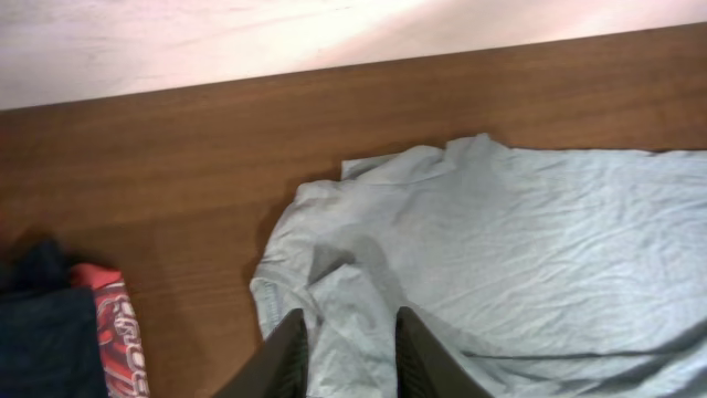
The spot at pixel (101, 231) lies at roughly 366 millimeters from the camera.
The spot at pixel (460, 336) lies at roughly 370 millimeters from the camera.
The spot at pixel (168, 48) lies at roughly 351 millimeters from the camera.
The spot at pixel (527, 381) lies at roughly 363 millimeters from the camera.
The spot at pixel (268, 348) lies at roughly 71 millimeters from the camera.
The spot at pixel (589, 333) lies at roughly 381 millimeters from the camera.
